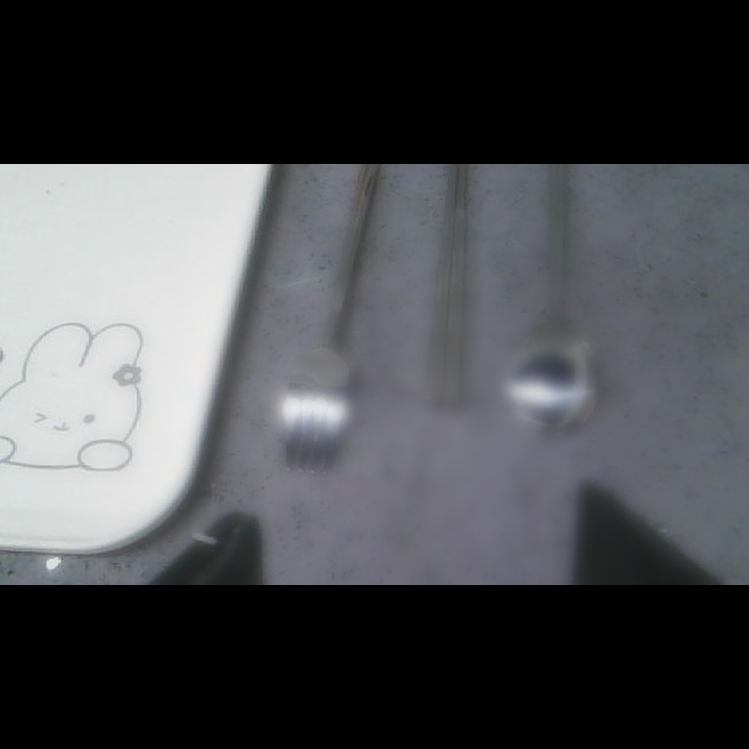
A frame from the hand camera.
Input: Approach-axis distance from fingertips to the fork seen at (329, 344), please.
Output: Approximately 19.3 centimetres.
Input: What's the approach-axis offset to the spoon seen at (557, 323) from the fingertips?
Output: Approximately 20.1 centimetres.
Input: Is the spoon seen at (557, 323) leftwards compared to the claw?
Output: No.
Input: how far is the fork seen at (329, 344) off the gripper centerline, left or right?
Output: Left 3.9 centimetres.
